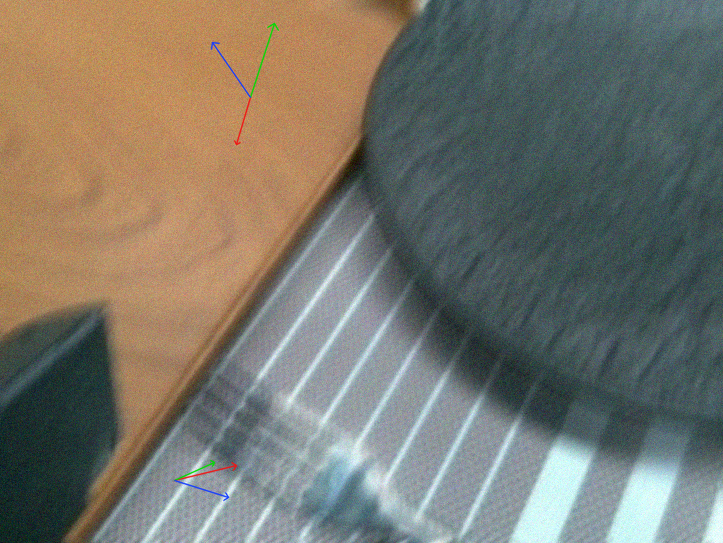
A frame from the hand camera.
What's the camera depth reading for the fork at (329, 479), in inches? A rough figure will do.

About 7 inches.

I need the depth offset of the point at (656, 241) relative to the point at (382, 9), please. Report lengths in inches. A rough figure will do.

About -3 inches.

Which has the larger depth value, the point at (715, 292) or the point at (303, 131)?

The point at (303, 131).

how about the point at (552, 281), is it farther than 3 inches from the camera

Yes.

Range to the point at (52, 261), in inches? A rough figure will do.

About 9 inches.

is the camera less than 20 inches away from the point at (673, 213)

Yes.

